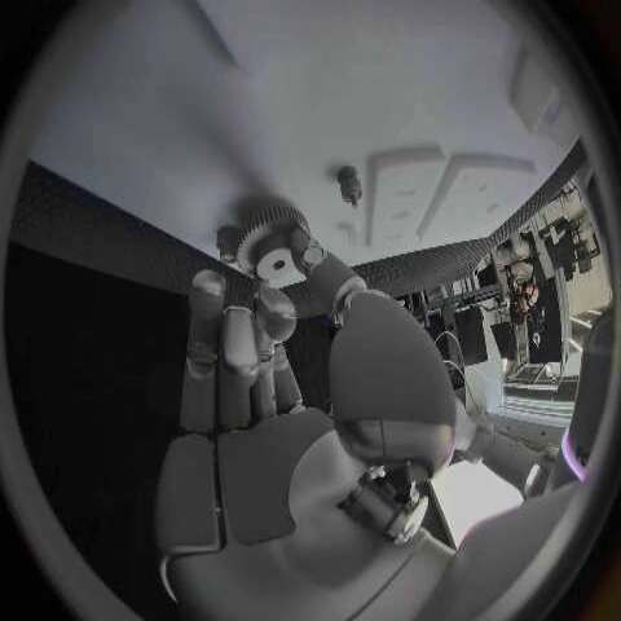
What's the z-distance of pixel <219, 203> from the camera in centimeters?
Roughly 10.3 cm
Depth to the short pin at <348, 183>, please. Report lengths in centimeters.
Roughly 9.5 cm
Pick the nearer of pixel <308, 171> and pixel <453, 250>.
Pixel <308, 171>
